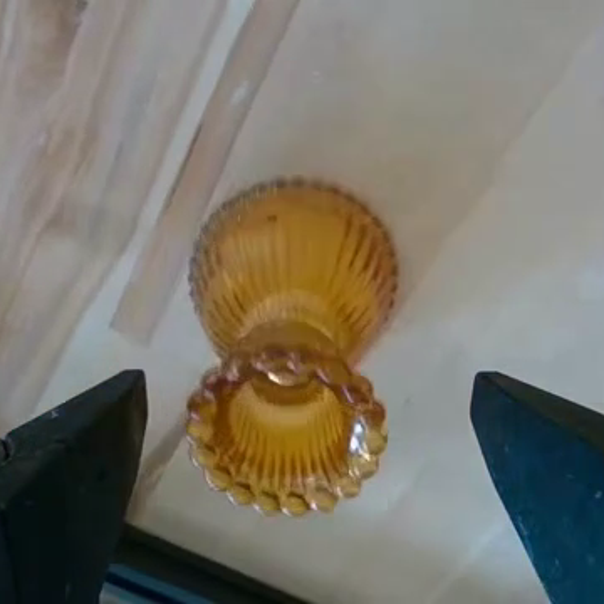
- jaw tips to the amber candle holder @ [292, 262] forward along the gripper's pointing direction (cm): 5.1
